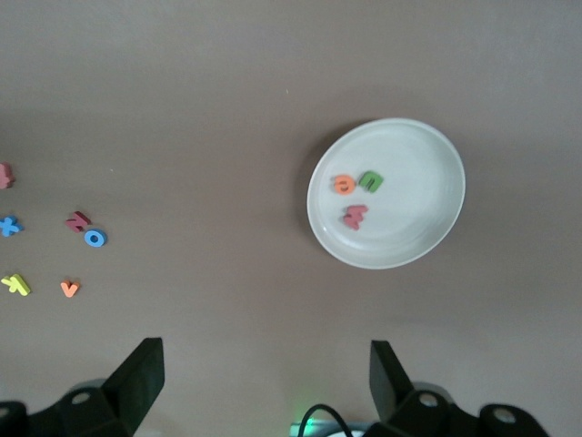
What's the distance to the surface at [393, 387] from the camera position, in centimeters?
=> 11.4
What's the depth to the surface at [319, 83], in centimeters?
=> 40.4
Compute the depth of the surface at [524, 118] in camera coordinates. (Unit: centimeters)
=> 42.5
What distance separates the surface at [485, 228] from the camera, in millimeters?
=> 484
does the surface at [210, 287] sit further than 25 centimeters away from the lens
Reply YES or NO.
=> YES
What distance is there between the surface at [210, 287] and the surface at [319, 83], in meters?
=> 0.317
